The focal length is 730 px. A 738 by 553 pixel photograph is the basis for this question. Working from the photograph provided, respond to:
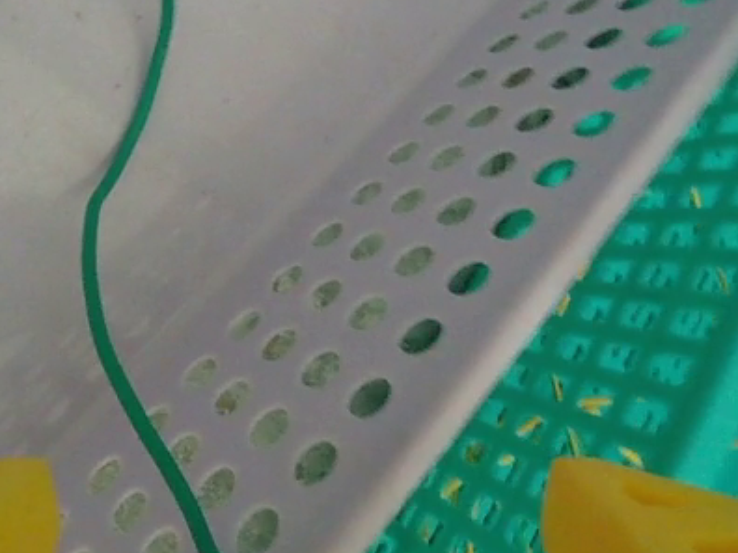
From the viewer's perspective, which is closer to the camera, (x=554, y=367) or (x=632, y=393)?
(x=632, y=393)

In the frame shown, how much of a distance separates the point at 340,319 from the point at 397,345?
18mm

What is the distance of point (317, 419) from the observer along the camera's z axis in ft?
0.44

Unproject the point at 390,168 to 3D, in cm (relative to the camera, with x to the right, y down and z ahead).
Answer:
(0.5, -2.7, 18.2)

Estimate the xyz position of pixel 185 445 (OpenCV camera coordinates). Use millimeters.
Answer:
(-38, 35, 149)

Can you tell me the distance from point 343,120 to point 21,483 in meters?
0.13

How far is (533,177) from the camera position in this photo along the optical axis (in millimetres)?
154

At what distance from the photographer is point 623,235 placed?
176 millimetres

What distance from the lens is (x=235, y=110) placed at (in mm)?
174

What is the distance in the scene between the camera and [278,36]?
0.18 m

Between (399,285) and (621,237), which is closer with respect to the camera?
(399,285)

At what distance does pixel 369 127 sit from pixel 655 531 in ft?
0.46

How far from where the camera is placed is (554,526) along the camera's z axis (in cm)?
9.6

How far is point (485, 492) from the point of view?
164mm

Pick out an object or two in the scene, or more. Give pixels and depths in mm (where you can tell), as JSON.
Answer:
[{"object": "lavender basket", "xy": [466, 131], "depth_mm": 177}, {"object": "loose green cable", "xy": [127, 146]}]

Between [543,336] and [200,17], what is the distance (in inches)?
4.35

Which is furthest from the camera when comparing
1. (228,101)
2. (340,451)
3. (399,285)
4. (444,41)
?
(444,41)

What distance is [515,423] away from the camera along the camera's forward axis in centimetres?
16.9
